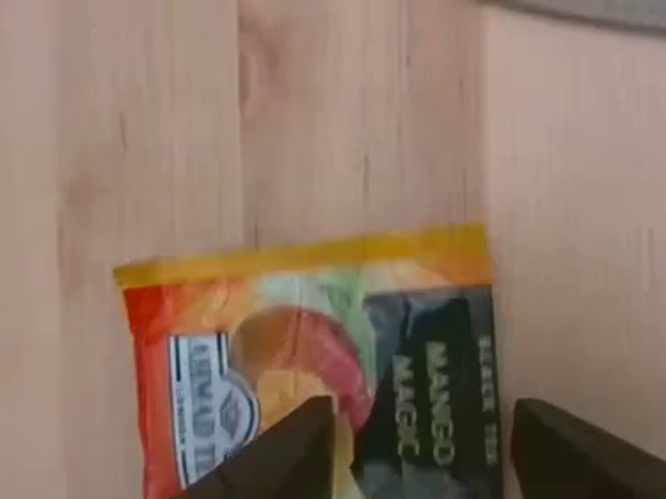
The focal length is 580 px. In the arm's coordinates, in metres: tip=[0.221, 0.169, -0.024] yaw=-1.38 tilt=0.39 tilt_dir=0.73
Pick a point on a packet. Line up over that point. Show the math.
Packet: pixel (347, 320)
Where the gripper would land: (436, 421)
Offset right in the image: about -0.014 m
Offset up in the image: about 0.020 m
Image right, in the arm's axes = (cos(yaw), sin(yaw)) = (cos(-1.38), sin(-1.38)) = (0.190, -0.982)
Image up, in the arm's axes = (-sin(yaw), cos(yaw)) = (0.982, 0.190)
Move = offset right * image right + offset up * image up = -0.014 * (0.190, -0.982) + 0.020 * (0.982, 0.190) = (0.017, 0.018) m
New position = tip + move = (0.221, 0.169) + (0.017, 0.018) = (0.238, 0.187) m
Distance to move = sqrt(0.017^2 + 0.018^2) = 0.025 m
Lined up already (within 0.02 m)? 0.025 >= 0.02, so no
